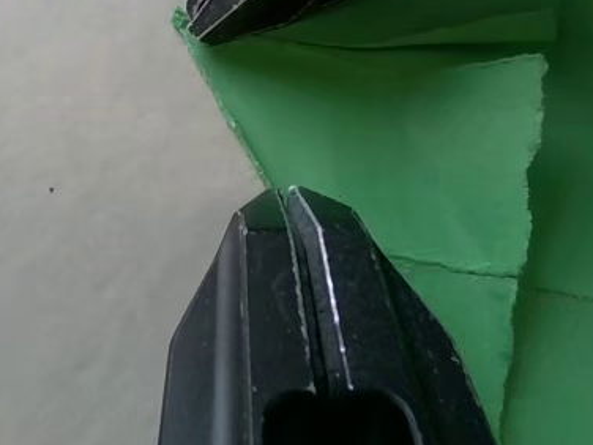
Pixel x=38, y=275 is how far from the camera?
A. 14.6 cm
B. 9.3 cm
B
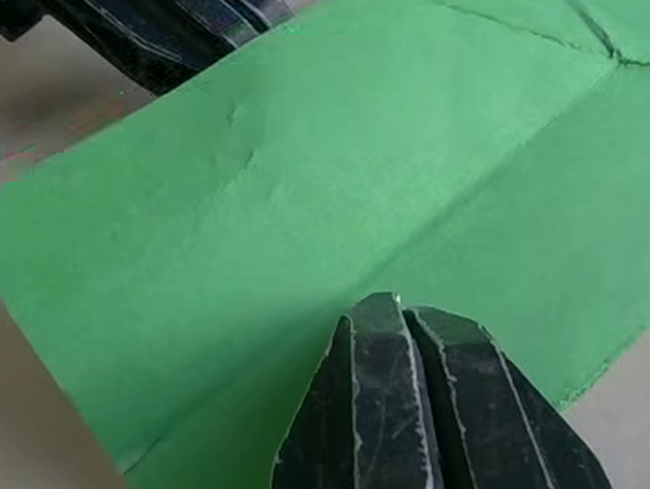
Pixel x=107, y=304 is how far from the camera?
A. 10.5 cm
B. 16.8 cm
A
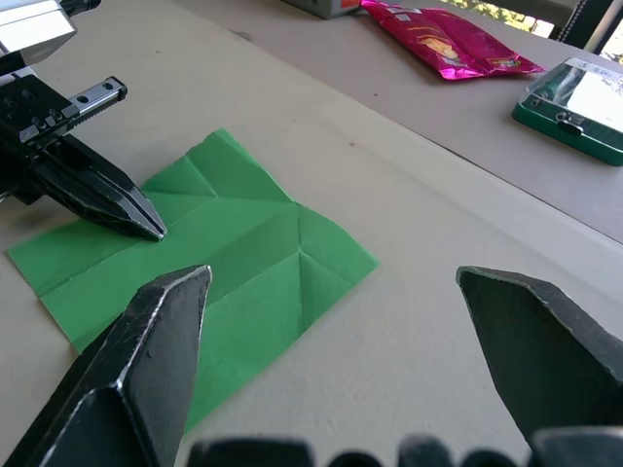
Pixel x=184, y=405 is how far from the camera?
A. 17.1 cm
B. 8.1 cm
B
